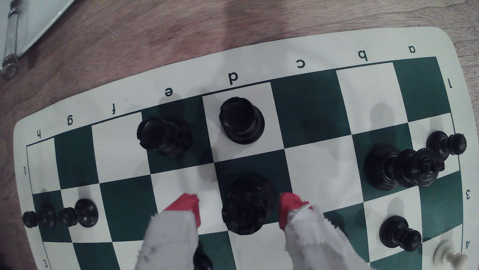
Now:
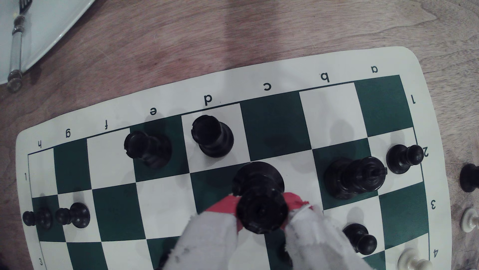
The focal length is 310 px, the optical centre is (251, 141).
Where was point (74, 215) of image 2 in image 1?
[80, 214]
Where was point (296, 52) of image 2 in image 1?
[330, 26]
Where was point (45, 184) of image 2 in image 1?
[46, 178]
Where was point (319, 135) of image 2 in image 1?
[359, 119]
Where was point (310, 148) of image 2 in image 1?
[350, 134]
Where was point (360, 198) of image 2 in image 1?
[400, 189]
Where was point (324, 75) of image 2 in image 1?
[361, 53]
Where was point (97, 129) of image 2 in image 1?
[103, 114]
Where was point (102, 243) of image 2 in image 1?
[114, 243]
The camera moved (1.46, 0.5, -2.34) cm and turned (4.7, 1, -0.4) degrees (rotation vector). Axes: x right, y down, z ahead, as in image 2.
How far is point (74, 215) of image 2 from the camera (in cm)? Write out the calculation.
In image 1: (80, 214)
Lens distortion: too large to triangulate
Estimated depth ≈ 17.0 cm
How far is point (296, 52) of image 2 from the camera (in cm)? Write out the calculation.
In image 1: (330, 26)
Lens distortion: too large to triangulate
Estimated depth ≈ 19.3 cm
